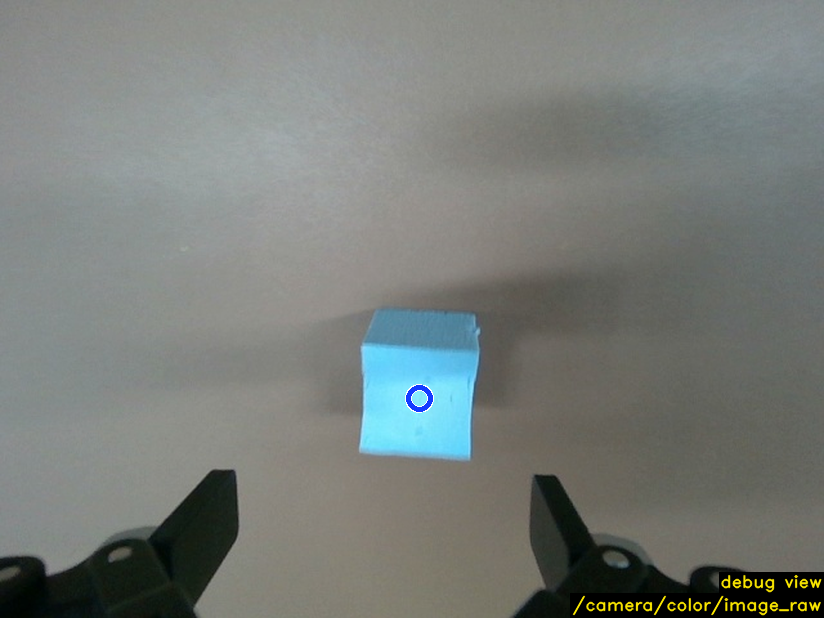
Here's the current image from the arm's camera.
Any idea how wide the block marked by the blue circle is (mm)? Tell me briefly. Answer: That'd be about 55 mm.
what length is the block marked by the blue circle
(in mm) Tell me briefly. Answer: Estimated 80 mm.
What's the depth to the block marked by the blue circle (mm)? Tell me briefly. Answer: 249 mm from the camera.
